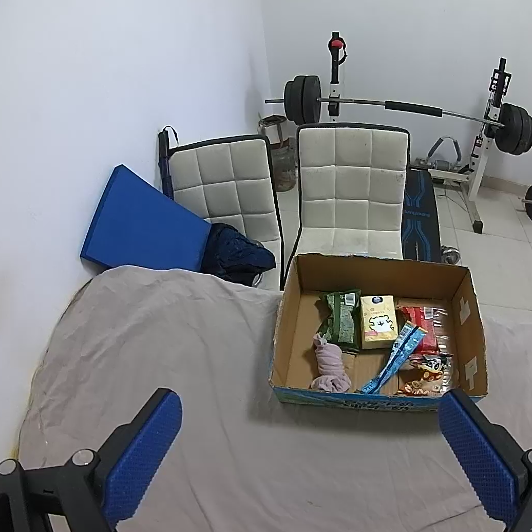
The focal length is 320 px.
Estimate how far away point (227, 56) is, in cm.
131.5
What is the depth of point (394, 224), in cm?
126.1
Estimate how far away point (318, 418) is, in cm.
50.1
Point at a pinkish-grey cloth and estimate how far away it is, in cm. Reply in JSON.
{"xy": [203, 385], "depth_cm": 53.9}
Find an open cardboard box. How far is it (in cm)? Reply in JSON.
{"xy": [470, 329], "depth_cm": 50.2}
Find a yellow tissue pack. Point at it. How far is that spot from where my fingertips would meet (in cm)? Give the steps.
Where the fingertips would meet: pixel (308, 385), depth ≈ 13.1 cm
Yellow tissue pack: pixel (377, 328), depth ≈ 53.7 cm
Forward = object depth − fingertip depth = 53.7 − 13.1 = 40.6 cm
Right of the fingertips ≈ 11.8 cm
Down from the fingertips ≈ 0.9 cm
Straight-line distance = √(forward² + right² + down²) = √(40.6² + 11.8² + 0.9²) = 42.3 cm
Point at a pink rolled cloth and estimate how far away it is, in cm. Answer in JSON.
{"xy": [331, 370], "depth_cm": 51.3}
